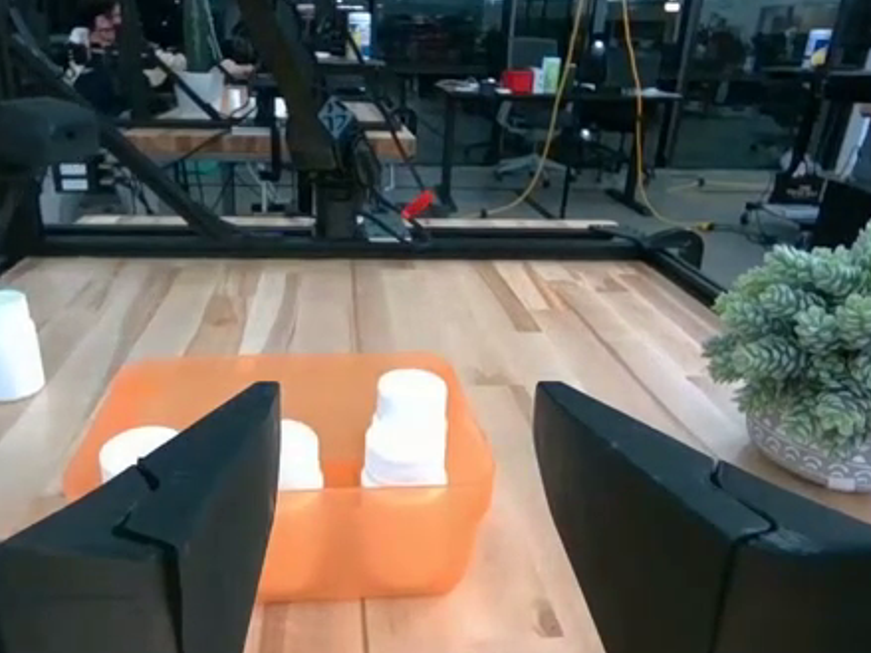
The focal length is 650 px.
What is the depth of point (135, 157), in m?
0.73
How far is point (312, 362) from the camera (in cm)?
37.5
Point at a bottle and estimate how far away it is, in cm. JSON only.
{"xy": [4, 336], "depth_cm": 44.0}
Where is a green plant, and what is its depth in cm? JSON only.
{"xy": [856, 346], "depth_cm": 32.5}
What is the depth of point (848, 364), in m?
0.33
